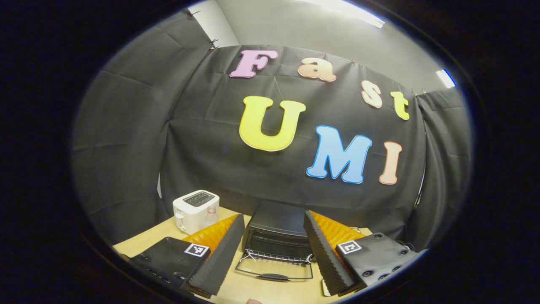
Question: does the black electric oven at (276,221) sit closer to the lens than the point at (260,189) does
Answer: yes

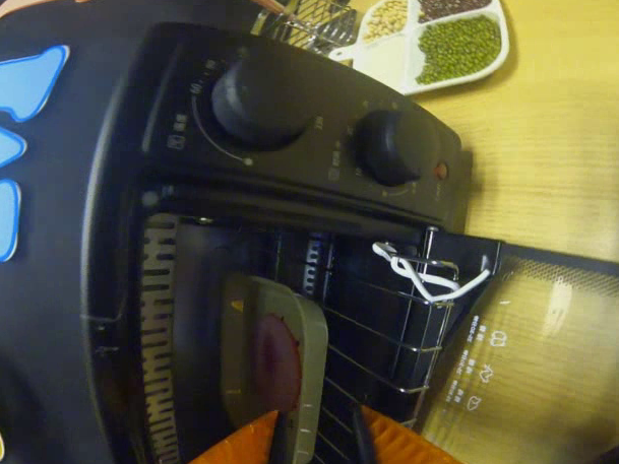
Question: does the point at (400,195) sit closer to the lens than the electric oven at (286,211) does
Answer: no

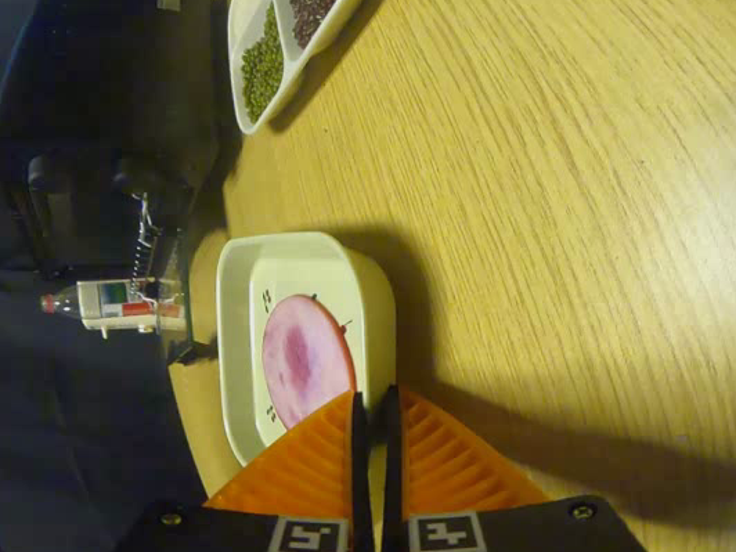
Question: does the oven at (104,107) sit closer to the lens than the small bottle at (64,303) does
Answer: yes

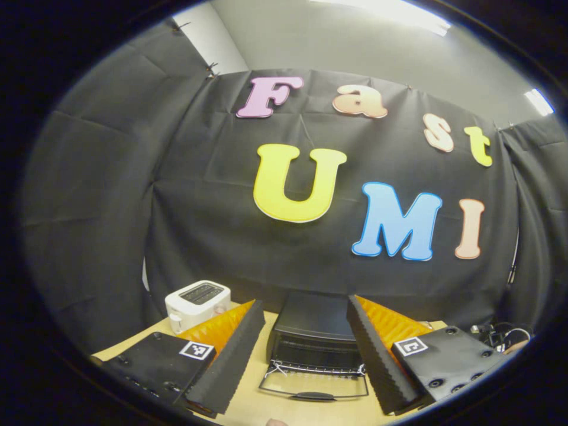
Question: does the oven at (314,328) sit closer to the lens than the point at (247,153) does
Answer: yes

